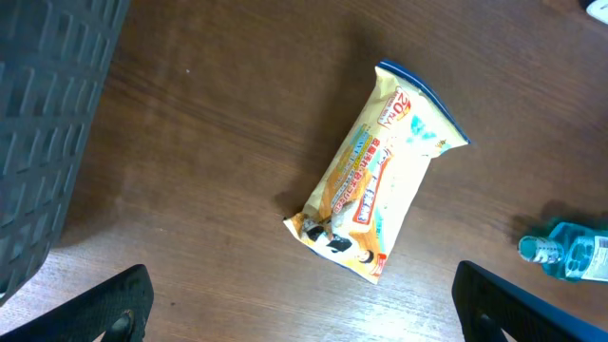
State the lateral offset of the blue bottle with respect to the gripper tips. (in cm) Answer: Right by 32.1 centimeters
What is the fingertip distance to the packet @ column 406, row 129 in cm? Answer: 24.8 centimeters
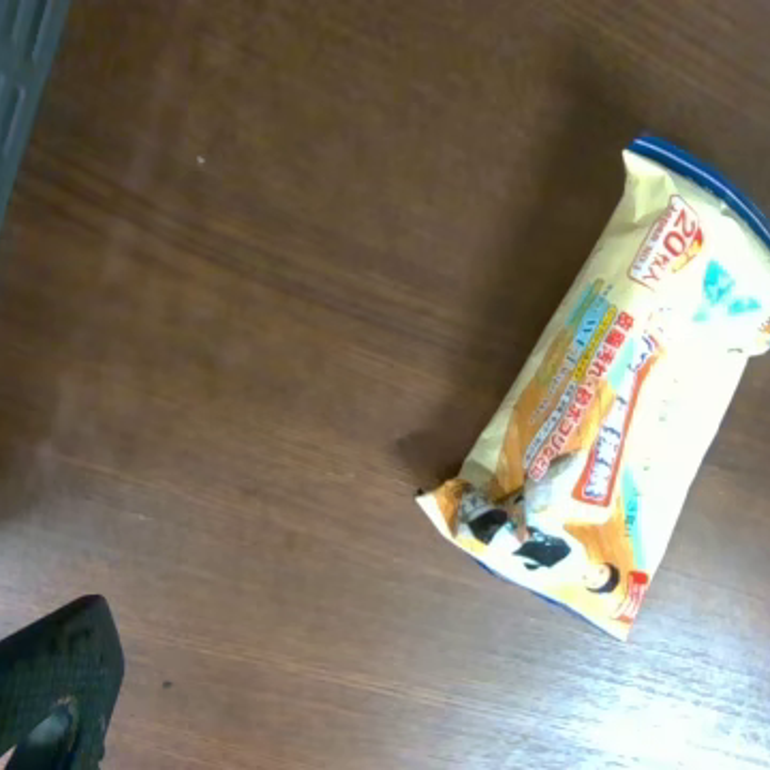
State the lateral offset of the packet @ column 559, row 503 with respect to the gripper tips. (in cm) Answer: Right by 4.0 centimeters
